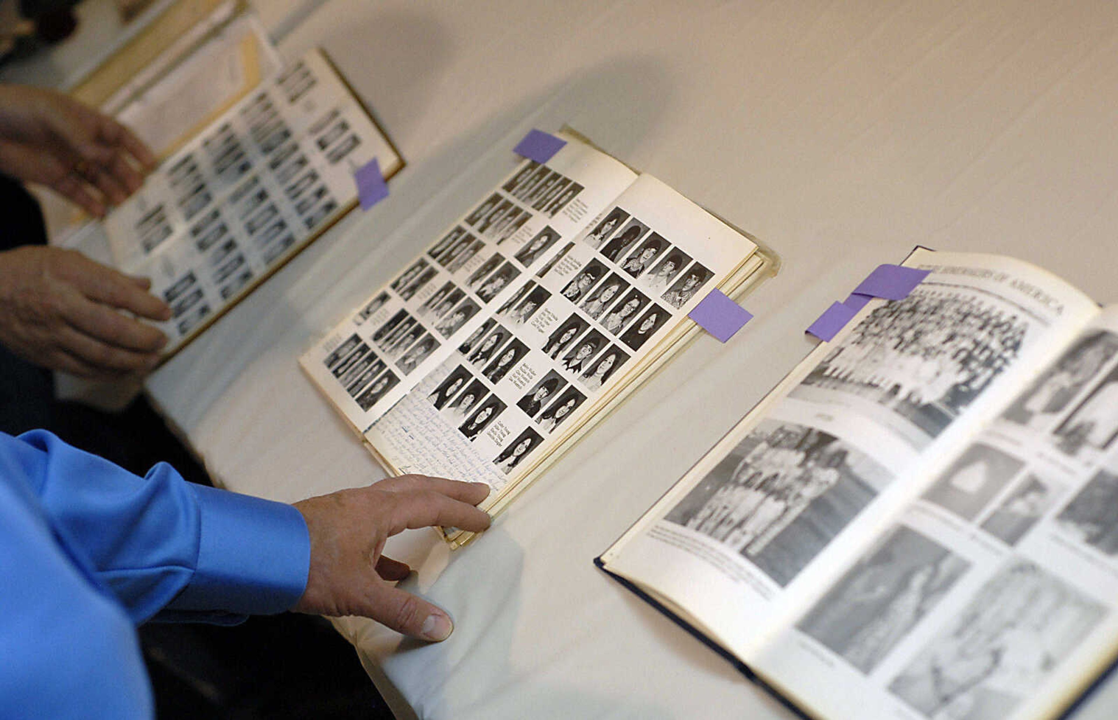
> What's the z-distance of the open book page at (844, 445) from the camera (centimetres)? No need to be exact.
Approximately 72 centimeters
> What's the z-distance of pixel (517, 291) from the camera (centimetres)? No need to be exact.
Approximately 92 centimeters
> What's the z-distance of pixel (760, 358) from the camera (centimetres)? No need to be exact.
Approximately 83 centimeters
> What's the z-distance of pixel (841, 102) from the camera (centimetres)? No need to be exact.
Approximately 94 centimeters
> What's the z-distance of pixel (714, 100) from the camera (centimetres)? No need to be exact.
Approximately 99 centimeters
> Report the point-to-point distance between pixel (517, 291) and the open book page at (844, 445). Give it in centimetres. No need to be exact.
Approximately 31 centimeters
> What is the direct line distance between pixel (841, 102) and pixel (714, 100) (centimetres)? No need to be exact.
Approximately 11 centimeters
